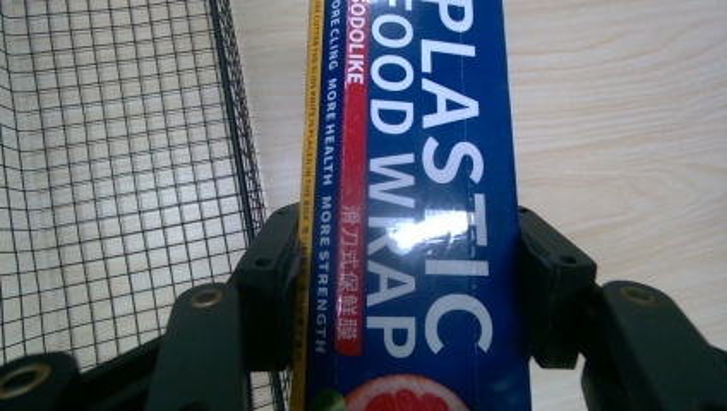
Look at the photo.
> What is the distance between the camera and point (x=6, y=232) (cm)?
23.4 cm
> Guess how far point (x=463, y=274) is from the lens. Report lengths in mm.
84 mm
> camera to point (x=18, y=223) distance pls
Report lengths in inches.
9.3 in
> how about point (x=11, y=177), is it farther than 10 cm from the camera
Yes
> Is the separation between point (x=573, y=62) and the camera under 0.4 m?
Yes
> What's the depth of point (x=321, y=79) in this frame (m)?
0.094 m
